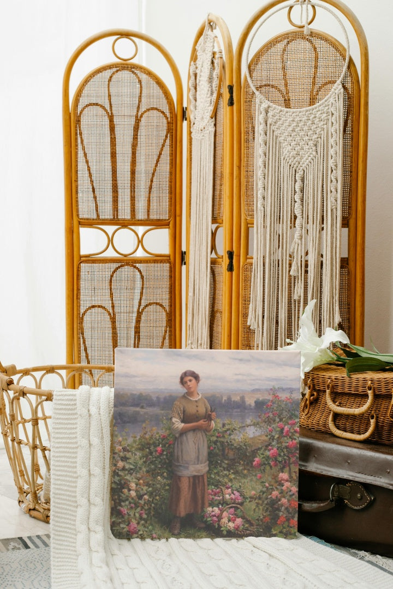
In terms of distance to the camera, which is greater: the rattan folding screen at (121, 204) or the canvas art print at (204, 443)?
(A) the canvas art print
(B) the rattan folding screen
B
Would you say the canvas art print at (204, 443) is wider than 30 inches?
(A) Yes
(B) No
B
